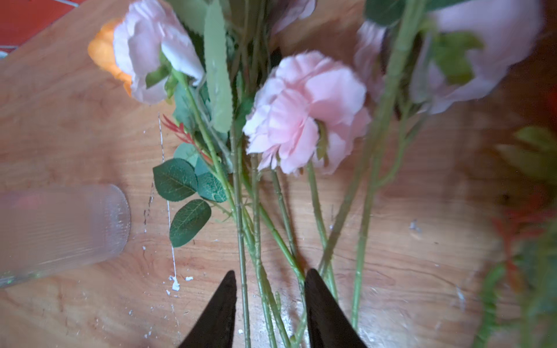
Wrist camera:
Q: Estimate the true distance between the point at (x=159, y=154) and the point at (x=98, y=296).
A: Around 20.3 cm.
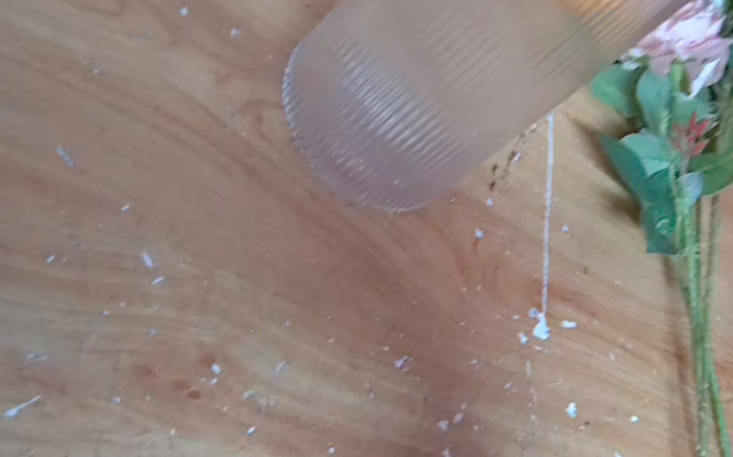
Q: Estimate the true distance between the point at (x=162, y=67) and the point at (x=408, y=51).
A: Around 9.8 cm.
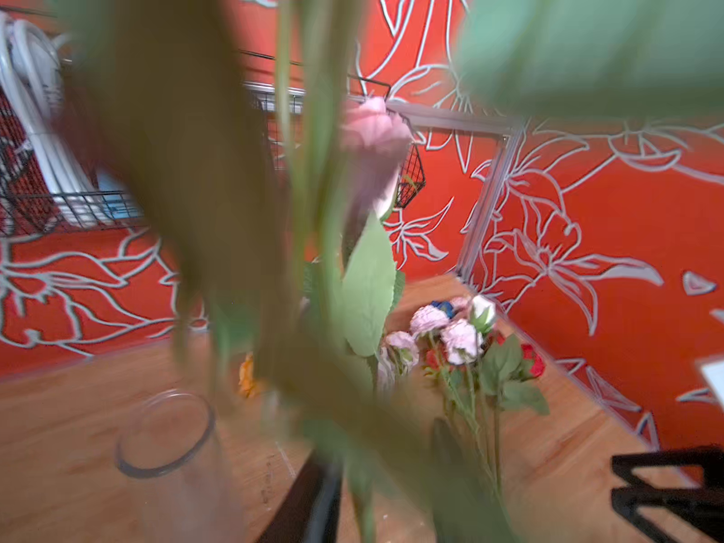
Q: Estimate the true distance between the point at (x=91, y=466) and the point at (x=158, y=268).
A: Around 25.8 cm.
